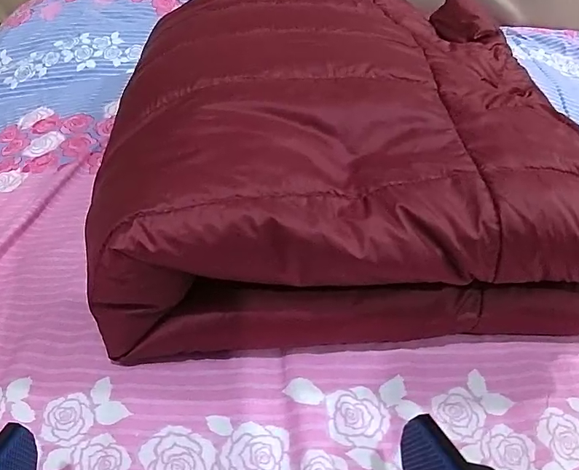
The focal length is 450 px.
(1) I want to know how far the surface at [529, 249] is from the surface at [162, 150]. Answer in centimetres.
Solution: ~13.1 centimetres.
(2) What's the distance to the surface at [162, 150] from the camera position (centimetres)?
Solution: ~15.4 centimetres.
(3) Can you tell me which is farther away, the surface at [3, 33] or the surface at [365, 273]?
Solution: The surface at [3, 33].
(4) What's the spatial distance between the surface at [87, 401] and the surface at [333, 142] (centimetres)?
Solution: ~13.3 centimetres.
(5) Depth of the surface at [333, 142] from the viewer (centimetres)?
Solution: ~16.1 centimetres.
